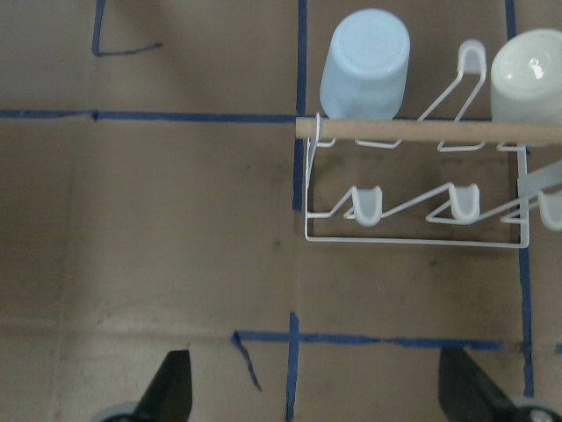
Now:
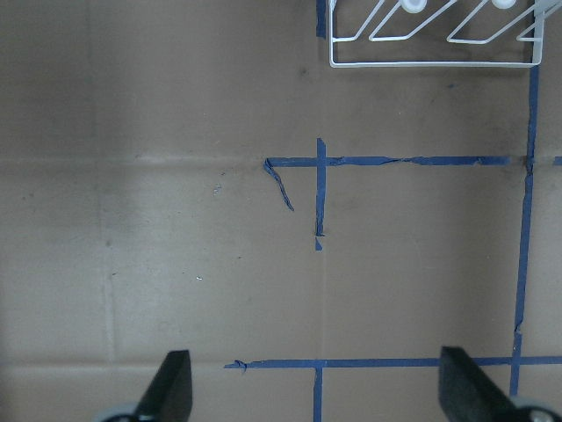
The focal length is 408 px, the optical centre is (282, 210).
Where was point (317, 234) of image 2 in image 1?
[287, 419]
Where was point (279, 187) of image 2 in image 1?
[247, 364]
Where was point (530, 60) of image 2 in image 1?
[518, 241]
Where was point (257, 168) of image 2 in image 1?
[224, 341]
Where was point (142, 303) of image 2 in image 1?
out of view
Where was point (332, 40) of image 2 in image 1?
[307, 215]
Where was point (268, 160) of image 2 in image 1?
[236, 333]
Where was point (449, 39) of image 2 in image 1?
[428, 218]
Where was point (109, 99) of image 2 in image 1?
[80, 262]
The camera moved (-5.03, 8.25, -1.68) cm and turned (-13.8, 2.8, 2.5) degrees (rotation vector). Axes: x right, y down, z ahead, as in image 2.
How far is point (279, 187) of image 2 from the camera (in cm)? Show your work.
Same point in image 1: (247, 364)
Lens distortion: small
With the camera's turn undone = (247, 364) rotated by (13.8, -2.8, -2.5) degrees = (234, 261)
Disparity in y = 261 − 187 = 74 px
Pixels from centre = 261 − 210 = 51 px
Depth = (focal length × move down − pixels from centre × move ahead) / disparity = (408 × 8.25 − 51 × (-1.68)) / 74 = (3366 − (-85.68)) / 74 = 3451.68 / 74 = 46.6 cm
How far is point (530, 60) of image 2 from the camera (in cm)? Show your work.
Same point in image 1: (518, 241)
Lens distortion: small
With the camera's turn undone = (518, 241) rotated by (13.8, -2.8, -2.5) degrees = (494, 133)
Disparity in y = 133 − 60 = 73 px
Pixels from centre = 133 − 210 = -77 px
Depth = (focal length × move down − pixels from centre × move ahead) / disparity = (408 × 8.25 − (-77) × (-1.68)) / 73 = (3366 − 129.36) / 73 = 3236.64 / 73 = 44.3 cm
